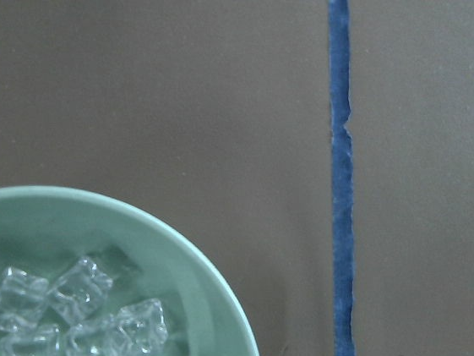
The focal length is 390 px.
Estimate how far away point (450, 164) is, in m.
0.182
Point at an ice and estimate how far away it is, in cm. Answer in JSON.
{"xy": [16, 303], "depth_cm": 15.6}
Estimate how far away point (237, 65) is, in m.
0.173
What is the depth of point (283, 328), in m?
0.179
